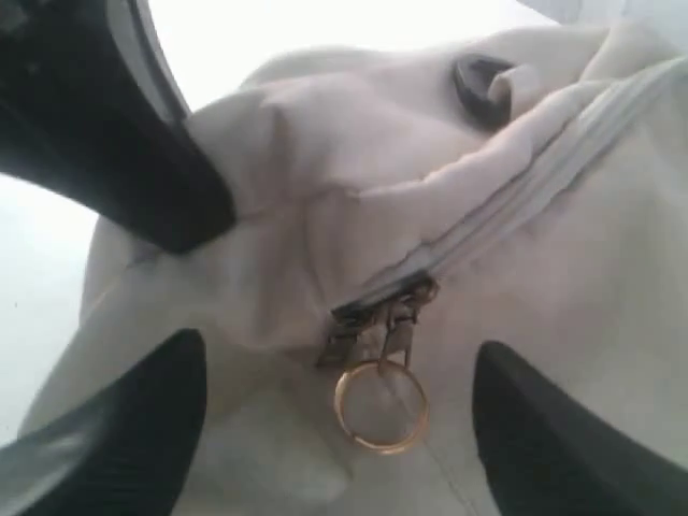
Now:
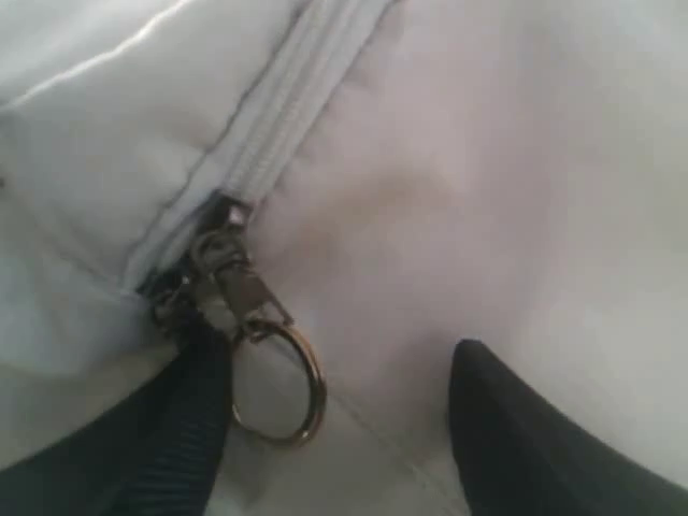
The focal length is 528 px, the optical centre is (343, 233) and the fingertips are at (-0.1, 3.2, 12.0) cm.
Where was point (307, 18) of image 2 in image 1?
[518, 184]
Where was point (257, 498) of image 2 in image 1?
[352, 479]
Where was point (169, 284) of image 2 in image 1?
[355, 315]
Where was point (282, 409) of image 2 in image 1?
[378, 426]
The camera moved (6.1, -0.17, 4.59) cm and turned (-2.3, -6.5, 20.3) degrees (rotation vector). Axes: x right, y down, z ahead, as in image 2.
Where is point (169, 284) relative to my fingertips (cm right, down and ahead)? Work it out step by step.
Match in image 1: (355, 315)
Lens distortion: small
Corrected for the turn = (355, 315) rotated by (2.3, 6.5, -20.3) degrees = (438, 275)
Parallax in x = 438 - 169 = 269 px
Pixels from centre = 438 - 343 = 95 px
Depth = (focal length × move right - pixels from centre × move ahead) / parallax = (528 × 6.1 - 95 × 4.59) / 269 = (3220.8 - 436.05) / 269 = 2784.75 / 269 = 10.4 cm
Right of the camera = (x - centre x) × depth / focal length = (169 - 343) × 10.4 / 528 = -3.4 cm
Down from the camera = (y - centre y) × depth / focal length = (284 - 233) × 10.4 / 528 = 1.0 cm
From the fingertips = (right, down, depth) - fingertips = (-3.4, 1.0, 10.4) - (-0.1, 3.2, 12.0) = (-3.3, -2.2, -1.6) cm
Would closing now pinch that exact spot? no
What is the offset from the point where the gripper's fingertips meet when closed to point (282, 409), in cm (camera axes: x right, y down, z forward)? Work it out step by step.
Match in image 1: (378, 426)
Lens distortion: small
Corrected for the turn = (378, 426) rotated by (2.3, 6.5, -20.3) degrees = (499, 372)
Parallax in x = 499 - 282 = 217 px
Pixels from centre = 499 - 343 = 156 px
Depth = (focal length × move right - pixels from centre × move ahead) / parallax = (528 × 6.1 - 156 × 4.59) / 217 = (3220.8 - 716.04) / 217 = 2504.76 / 217 = 11.5 cm
Right of the camera = (x - centre x) × depth / focal length = (282 - 343) × 11.5 / 528 = -1.3 cm
Down from the camera = (y - centre y) × depth / focal length = (409 - 233) × 11.5 / 528 = 3.8 cm
From the fingertips = (right, down, depth) - fingertips = (-1.3, 3.8, 11.5) - (-0.1, 3.2, 12.0) = (-1.2, 0.6, -0.5) cm
Would closing now pinch that exact spot? yes
